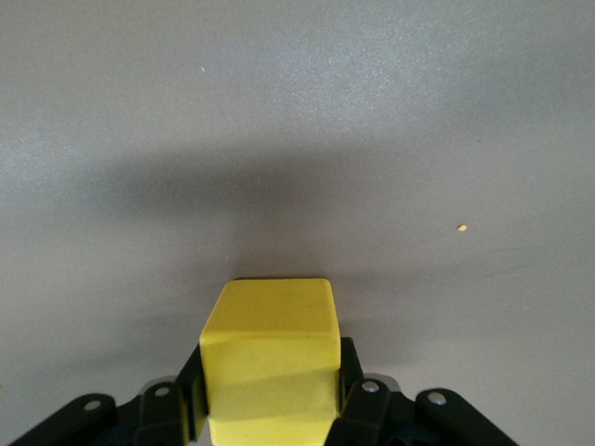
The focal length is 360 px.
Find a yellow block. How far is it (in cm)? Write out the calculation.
Location: (270, 338)
Edge pixels: (203, 362), (339, 362)
Size in the image = 339 - 203 = 136 px
True size: about 4.8 cm
Depth = focal length * true size / size in the image = 360 * 4.8 / 136 = 12.7 cm
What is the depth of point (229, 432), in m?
0.133
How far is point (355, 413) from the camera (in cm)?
9.9
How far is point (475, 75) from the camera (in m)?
0.146
